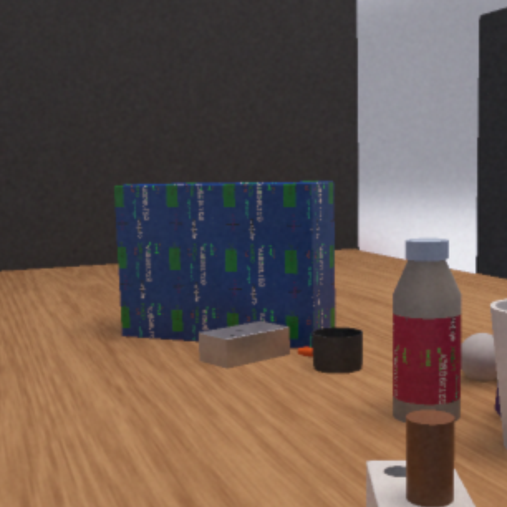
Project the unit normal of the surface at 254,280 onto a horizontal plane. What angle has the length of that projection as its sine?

90 degrees

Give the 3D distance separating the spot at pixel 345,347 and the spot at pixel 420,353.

15cm

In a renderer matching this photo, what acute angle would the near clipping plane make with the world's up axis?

6 degrees

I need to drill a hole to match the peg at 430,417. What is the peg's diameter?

2cm

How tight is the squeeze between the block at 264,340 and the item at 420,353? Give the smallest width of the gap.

19cm

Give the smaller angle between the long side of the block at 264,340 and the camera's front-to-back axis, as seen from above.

51 degrees

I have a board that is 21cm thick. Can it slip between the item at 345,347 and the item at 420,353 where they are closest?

No

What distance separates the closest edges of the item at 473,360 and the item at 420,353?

7cm

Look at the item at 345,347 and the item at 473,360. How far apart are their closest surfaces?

9cm

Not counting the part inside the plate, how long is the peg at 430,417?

4cm

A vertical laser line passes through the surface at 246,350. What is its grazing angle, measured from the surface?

0 degrees

